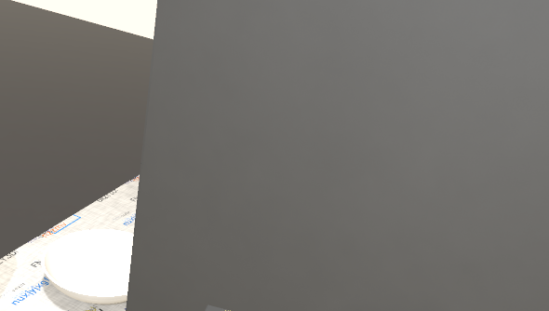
**camera-to-point at (222,205) minus camera-to-point at (462,95)?**
8.7 cm

**camera-to-bowl at (90,264) minus camera-to-point at (332,310)?**
32.5 cm

**camera-to-point at (72,242) minus camera-to-point at (343,307)?**
32.8 cm

**Checking: how far is the point at (416,13) from my camera right now?**
33.5 cm

**what depth is the point at (168,93) at**
41.5 cm

**how far the bowl at (90,264) from the point at (462,95)**
54.3 cm

